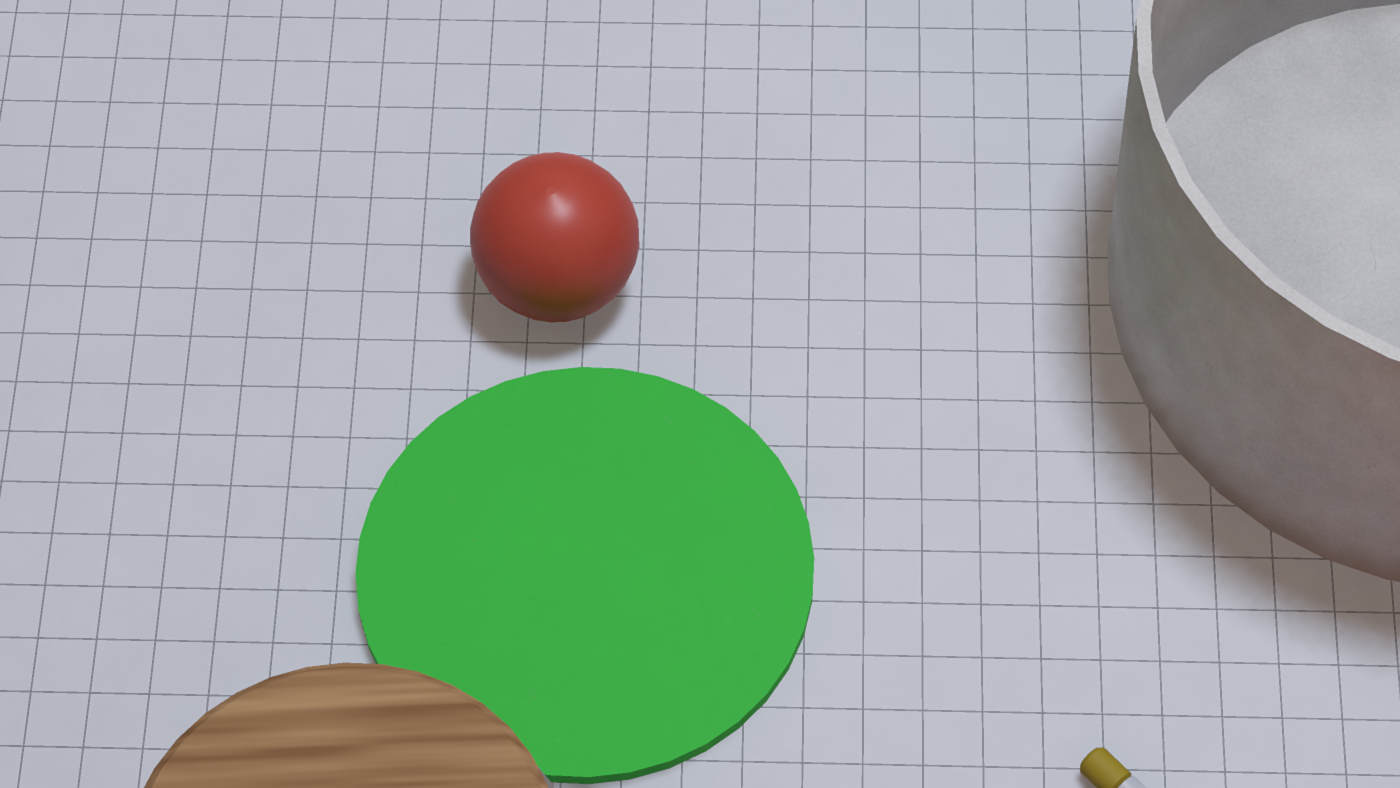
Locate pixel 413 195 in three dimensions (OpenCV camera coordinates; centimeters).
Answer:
(-7.0, -4.8, 84.6)

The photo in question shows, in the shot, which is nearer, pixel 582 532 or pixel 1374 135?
pixel 582 532

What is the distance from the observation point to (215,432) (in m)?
0.814

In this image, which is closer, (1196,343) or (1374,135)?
(1196,343)

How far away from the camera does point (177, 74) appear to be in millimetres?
865

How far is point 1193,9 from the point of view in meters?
0.819

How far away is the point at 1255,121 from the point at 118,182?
0.912 ft

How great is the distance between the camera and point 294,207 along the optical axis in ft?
2.772

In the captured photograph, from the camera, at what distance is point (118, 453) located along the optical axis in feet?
2.662

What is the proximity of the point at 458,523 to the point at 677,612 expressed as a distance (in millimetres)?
55

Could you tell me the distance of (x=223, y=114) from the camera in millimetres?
859

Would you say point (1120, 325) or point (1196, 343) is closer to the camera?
point (1196, 343)

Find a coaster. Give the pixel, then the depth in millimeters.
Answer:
[591, 567], 791 millimeters

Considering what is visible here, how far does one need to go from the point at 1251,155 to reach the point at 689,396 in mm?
152

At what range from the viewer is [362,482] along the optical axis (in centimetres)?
80.7

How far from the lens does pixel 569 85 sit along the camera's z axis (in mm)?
862

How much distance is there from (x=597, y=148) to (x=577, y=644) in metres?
0.136

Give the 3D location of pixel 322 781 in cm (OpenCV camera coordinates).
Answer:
(-6.9, 7.1, 63.7)
